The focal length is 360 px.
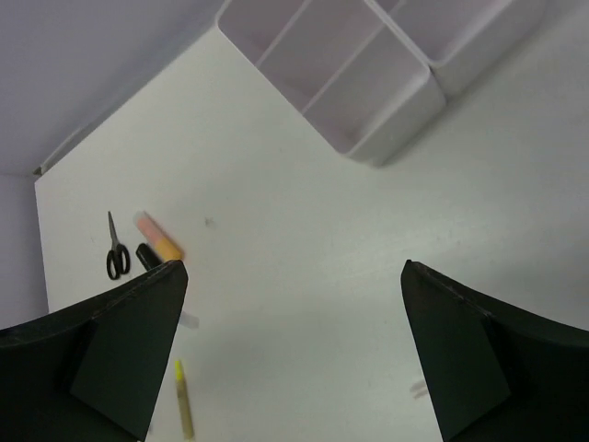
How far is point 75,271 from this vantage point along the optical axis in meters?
0.669

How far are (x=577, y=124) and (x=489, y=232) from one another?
0.101 meters

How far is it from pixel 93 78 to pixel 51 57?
0.071 meters

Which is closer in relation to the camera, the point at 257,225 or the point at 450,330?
the point at 450,330

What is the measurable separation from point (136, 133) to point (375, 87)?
0.417 meters

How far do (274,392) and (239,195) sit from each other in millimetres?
234

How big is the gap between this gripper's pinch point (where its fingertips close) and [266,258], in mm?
279

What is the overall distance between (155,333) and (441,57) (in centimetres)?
33.2

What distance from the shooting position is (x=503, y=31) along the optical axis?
266 mm

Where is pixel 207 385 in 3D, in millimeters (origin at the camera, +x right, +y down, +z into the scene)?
(-108, 214, 466)

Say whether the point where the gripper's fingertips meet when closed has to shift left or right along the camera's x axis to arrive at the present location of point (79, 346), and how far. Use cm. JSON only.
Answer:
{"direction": "left", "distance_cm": 4.7}

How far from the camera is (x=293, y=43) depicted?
0.989 feet

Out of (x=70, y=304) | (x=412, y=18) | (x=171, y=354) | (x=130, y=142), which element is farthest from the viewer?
(x=70, y=304)

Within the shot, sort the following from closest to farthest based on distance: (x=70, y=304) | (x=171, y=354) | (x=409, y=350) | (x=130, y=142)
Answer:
(x=409, y=350)
(x=171, y=354)
(x=130, y=142)
(x=70, y=304)

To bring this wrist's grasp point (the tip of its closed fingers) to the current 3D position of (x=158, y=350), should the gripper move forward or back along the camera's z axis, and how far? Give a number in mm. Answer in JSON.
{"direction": "back", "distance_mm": 26}

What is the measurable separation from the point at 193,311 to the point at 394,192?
308 mm

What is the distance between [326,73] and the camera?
0.351m

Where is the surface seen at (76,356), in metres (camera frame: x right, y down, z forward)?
(-0.046, 0.030, 0.078)

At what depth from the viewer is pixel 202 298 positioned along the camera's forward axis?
48.0 centimetres

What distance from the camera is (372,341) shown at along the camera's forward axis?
13.73 inches

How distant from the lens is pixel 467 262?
307 mm

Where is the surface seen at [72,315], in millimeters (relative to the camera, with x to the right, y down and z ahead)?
(-54, 24, 89)

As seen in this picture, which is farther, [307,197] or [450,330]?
[307,197]

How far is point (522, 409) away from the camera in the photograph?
0.071 metres

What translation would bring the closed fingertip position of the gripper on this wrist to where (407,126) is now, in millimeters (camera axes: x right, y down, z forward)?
(100, -101, 162)

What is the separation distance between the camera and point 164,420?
50.8cm

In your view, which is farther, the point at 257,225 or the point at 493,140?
the point at 257,225
